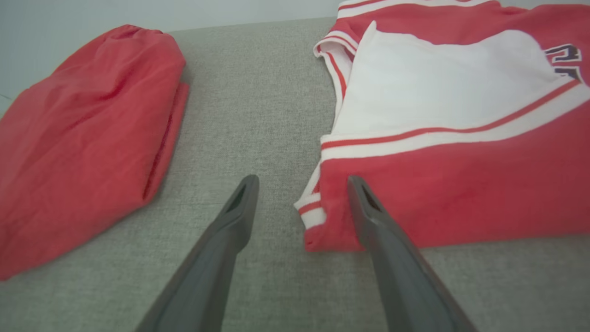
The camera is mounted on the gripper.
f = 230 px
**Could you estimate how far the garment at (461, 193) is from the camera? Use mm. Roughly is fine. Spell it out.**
one hundred six millimetres

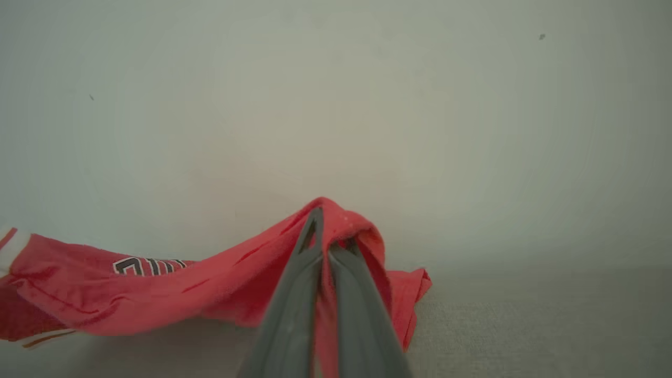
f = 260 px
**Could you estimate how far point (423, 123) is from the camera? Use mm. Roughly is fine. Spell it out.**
three hundred ten millimetres

